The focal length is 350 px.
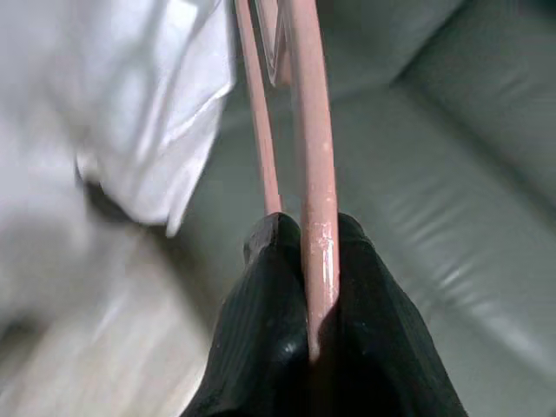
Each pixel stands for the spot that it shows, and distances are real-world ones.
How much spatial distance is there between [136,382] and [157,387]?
46 mm

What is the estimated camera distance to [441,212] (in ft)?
1.956

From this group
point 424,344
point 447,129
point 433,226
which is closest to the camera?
point 424,344

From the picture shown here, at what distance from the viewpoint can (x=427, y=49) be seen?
829 mm

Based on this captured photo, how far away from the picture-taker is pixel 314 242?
0.064 metres

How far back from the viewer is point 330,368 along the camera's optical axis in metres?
0.061

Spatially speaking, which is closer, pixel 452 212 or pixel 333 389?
pixel 333 389

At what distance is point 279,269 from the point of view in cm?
6.4

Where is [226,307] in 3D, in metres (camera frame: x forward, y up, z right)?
(0.063, -0.018, -0.009)

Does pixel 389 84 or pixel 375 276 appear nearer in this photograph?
pixel 375 276

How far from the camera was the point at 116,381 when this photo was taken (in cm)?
73.7

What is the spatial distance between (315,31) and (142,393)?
852 millimetres

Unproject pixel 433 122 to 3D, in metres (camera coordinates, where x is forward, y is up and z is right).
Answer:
(0.808, 0.191, 0.362)

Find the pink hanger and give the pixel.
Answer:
(311, 129)

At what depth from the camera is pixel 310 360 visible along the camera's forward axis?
60 millimetres

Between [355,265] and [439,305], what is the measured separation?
50.3cm

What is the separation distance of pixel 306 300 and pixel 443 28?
96.1 cm

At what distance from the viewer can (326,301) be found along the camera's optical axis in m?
0.062
